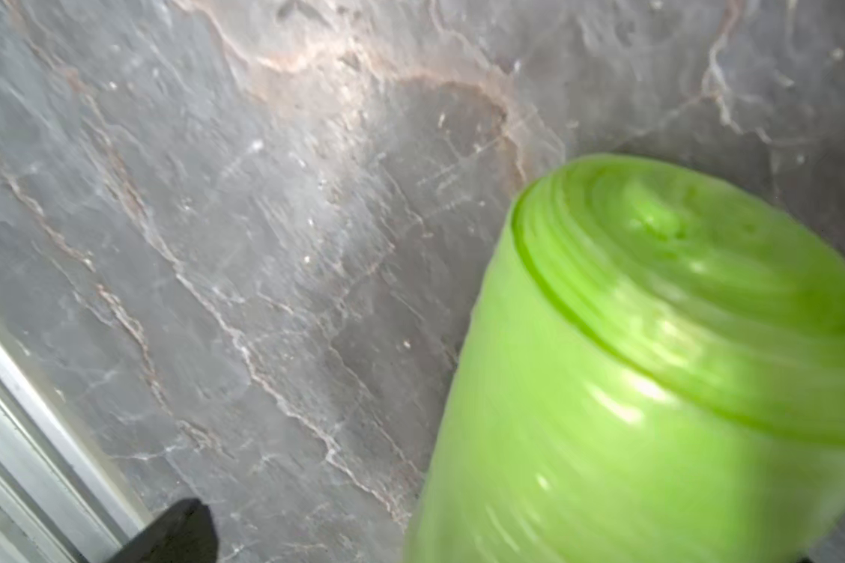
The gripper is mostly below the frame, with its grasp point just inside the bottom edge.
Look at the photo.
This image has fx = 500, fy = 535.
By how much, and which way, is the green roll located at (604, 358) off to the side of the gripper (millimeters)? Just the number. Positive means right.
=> 19
